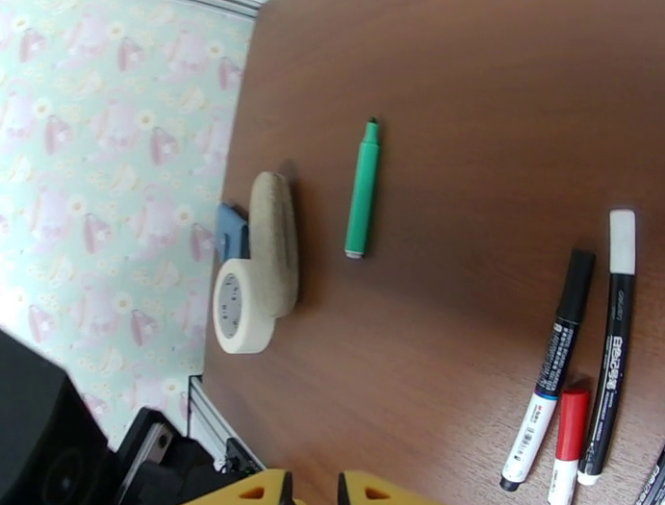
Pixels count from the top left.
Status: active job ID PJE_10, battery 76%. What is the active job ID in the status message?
The active job ID is PJE_10.
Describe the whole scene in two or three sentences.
A brown wooden surface holds several markers, a white roll of tape, a beige rounded object and a small blue item. Pale green material with a pink and white pattern lies beyond the edge of the surface. Yellow gripper tips and some black equipment show at the bottom of the view.
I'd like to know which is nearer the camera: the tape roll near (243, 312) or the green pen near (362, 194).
Of the green pen near (362, 194) and the tape roll near (243, 312), the one nearer the lens is the green pen.
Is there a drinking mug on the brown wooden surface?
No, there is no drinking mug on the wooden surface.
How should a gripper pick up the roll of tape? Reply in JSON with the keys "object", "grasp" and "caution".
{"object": "roll of tape", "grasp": "close the jaws gently across the outside of the roll", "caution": "avoid bumping the items resting right beside it"}
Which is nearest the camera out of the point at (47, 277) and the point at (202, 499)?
When the point at (47, 277) and the point at (202, 499) are compared by distance to the camera, the closer is the point at (202, 499).
